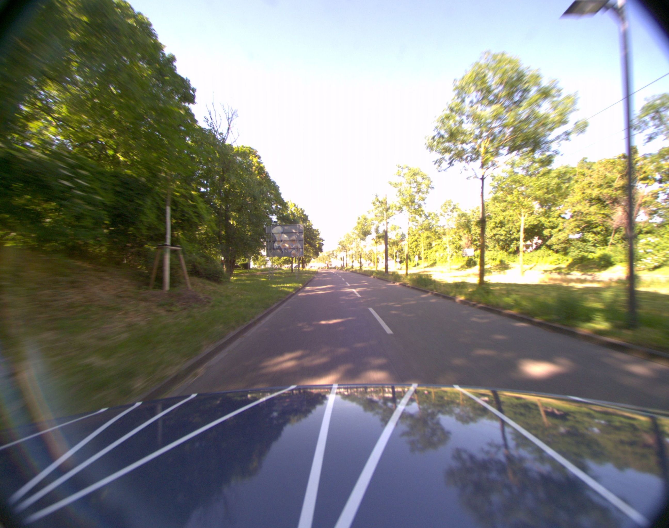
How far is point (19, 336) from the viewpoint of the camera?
3266 millimetres

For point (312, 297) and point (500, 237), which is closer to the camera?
point (312, 297)

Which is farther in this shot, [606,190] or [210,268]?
[606,190]

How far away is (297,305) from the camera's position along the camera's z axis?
970 centimetres

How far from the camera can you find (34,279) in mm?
4566

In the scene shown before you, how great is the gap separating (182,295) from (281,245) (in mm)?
15497

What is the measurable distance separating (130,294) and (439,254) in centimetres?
5965

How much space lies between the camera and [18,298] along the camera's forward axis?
3.78 meters

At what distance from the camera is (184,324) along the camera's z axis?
5.13 m

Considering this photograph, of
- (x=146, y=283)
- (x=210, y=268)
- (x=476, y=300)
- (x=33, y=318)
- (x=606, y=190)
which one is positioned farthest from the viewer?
(x=606, y=190)

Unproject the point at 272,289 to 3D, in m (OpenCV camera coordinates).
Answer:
(-3.66, 1.32, 13.53)

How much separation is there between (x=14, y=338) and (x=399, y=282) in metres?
16.2

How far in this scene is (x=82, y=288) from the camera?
4.92 m

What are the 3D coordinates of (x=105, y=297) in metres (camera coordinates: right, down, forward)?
(-4.92, 0.66, 5.01)

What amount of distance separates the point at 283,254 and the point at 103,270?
15.3 m

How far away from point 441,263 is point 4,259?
5804 centimetres

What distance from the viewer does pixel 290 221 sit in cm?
3406

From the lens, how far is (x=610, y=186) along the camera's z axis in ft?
71.0

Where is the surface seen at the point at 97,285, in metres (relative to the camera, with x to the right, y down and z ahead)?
(-5.49, 0.44, 5.42)

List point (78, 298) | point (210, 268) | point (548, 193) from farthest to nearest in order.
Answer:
point (548, 193) > point (210, 268) > point (78, 298)

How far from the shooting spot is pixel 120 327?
14.4ft

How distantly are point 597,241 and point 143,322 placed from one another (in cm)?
3993

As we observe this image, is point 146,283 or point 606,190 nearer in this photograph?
point 146,283
